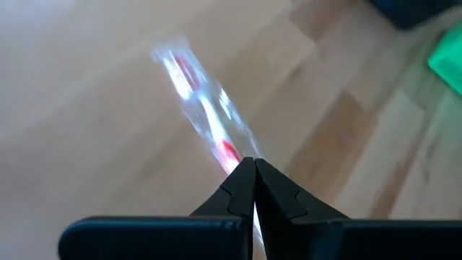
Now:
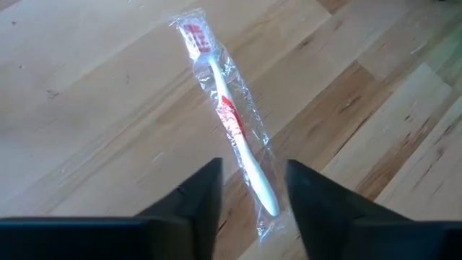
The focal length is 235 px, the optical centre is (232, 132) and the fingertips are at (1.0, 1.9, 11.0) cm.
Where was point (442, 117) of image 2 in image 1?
[422, 142]
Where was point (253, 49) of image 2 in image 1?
[243, 80]
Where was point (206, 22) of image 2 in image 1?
[192, 53]
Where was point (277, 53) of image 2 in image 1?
[269, 84]
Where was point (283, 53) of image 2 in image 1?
[274, 84]
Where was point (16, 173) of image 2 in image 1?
out of view
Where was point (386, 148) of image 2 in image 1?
[382, 178]
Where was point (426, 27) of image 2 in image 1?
[396, 54]
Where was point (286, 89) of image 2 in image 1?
[282, 123]
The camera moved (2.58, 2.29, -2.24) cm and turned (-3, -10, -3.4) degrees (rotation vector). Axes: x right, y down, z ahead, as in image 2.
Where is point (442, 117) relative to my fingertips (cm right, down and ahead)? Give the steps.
Same point in image 1: (422, 142)
Lens distortion: small
Corrected for the turn = (422, 142) rotated by (3, 10, 3.4) degrees = (500, 145)
Disparity in x = 500 − 442 = 58 px
Pixels from centre = 500 − 232 = 268 px
Depth = (focal length × move right − pixels from centre × move ahead) ÷ disparity = (235 × 2.58 − 268 × (-2.24)) ÷ 58 = (606.3 − (-600.32)) ÷ 58 = 1206.62 ÷ 58 = 20.8 cm
Right of the camera ≈ 18.9 cm
Down from the camera ≈ -1.3 cm
Offset = (right, down, depth) − fingertips = (18.9, -1.3, 20.8) − (1.0, 1.9, 11.0) = (17.9, -3.2, 9.8) cm
Between the fingers? no
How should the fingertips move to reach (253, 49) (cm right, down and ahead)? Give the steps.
Same point in image 1: (243, 80)
Lens distortion: small
Corrected for the turn = (243, 80) rotated by (3, 10, 3.4) degrees = (289, 67)
Disparity in x = 289 − 253 = 36 px
Pixels from centre = 289 − 232 = 57 px
Depth = (focal length × move right − pixels from centre × move ahead) ÷ disparity = (235 × 2.58 − 57 × (-2.24)) ÷ 36 = (606.3 − (-127.68)) ÷ 36 = 733.98 ÷ 36 = 20.4 cm
Right of the camera = (x − centre x) × depth ÷ focal length = (253 − 232) × 20.4 ÷ 235 = 1.8 cm
Down from the camera = (y − centre y) × depth ÷ focal length = (49 − 132) × 20.4 ÷ 235 = -7.2 cm
Offset = (right, down, depth) − fingertips = (1.8, -7.2, 20.4) − (1.0, 1.9, 11.0) = (0.8, -9.1, 9.4) cm
Between the fingers? no
